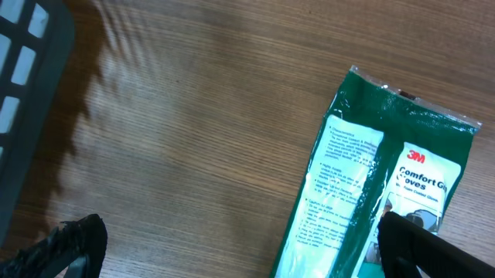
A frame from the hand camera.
- Gripper needs to go left or right to reach the package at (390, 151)?
- right
- Looking down the gripper's axis, how far ahead of the tips is the package?
- ~4.9 in
